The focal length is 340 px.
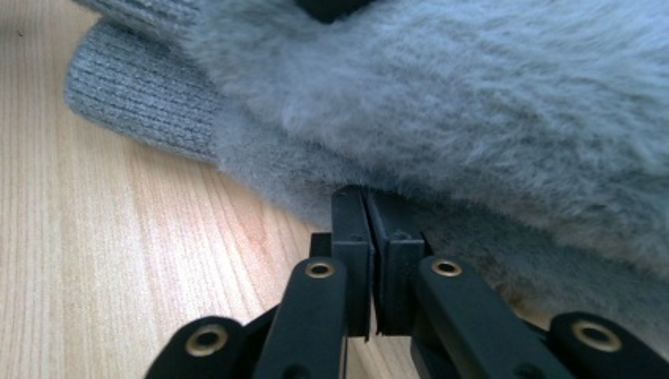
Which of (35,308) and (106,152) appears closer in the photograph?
(35,308)

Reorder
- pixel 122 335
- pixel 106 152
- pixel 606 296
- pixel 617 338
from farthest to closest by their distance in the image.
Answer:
pixel 106 152
pixel 122 335
pixel 606 296
pixel 617 338

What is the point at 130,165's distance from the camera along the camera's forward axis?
0.14m

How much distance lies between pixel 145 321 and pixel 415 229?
0.09 m

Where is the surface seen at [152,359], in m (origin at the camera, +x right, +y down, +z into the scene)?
(-0.054, 0.051, 0.101)

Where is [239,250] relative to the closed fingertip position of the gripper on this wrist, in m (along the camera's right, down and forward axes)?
(-0.041, 0.014, 0.004)

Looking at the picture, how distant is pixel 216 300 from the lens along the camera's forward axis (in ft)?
0.36

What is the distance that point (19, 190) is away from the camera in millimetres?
134

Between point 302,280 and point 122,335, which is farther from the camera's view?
point 122,335

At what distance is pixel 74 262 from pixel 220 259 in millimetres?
51

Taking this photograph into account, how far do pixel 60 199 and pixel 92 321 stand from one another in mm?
53

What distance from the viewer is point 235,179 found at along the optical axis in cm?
12.5

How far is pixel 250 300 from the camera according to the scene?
10.8 cm

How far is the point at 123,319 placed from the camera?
107 millimetres

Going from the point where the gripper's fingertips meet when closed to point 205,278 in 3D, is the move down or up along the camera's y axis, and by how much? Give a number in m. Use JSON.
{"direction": "down", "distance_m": 0.023}

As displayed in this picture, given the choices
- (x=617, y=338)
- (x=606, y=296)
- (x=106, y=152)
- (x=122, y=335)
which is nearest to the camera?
(x=617, y=338)

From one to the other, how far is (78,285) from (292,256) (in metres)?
0.07

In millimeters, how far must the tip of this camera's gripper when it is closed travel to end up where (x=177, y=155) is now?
78

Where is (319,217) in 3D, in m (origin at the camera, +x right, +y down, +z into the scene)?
(-0.004, 0.008, 0.102)

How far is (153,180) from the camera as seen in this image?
132mm

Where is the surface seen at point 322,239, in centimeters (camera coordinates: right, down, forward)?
(-0.3, 1.3, 8.6)

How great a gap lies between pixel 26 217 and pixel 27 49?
10.7 centimetres

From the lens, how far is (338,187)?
9.8cm

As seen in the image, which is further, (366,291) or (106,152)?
(106,152)

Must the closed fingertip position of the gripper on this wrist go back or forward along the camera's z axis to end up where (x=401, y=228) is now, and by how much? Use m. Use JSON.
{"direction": "back", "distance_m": 0.035}

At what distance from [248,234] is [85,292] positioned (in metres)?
0.06

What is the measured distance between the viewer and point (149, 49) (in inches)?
5.02
